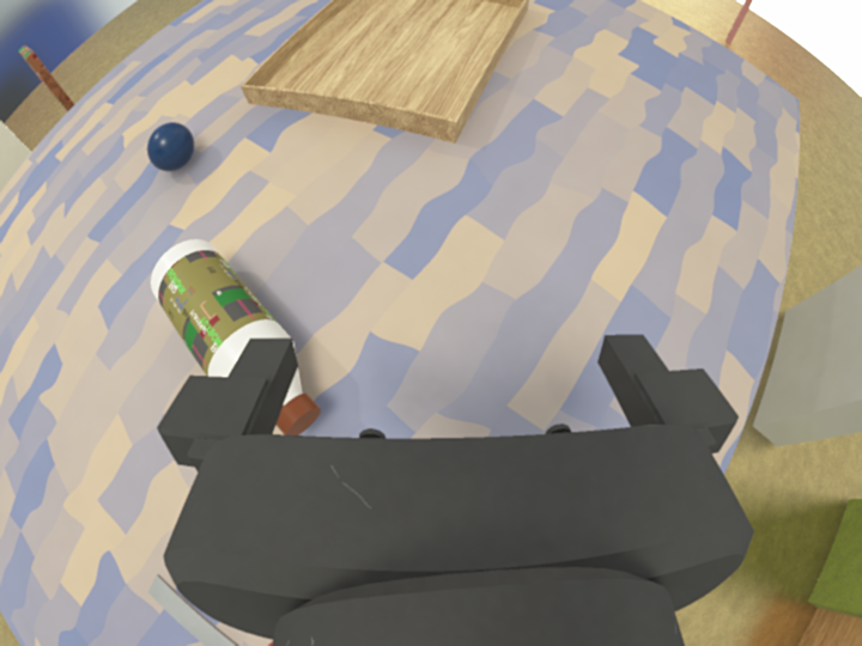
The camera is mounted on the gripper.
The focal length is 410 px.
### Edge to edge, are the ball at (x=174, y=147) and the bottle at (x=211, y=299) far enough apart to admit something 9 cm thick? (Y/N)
Y

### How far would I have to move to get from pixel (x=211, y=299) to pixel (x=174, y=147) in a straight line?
22 cm

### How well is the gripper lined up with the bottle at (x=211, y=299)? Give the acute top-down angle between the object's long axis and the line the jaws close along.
44 deg

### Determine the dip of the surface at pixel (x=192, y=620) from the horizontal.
1 deg

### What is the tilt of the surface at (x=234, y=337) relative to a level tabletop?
11 deg

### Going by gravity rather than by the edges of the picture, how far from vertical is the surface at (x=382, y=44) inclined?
90 deg

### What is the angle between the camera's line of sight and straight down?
19 deg

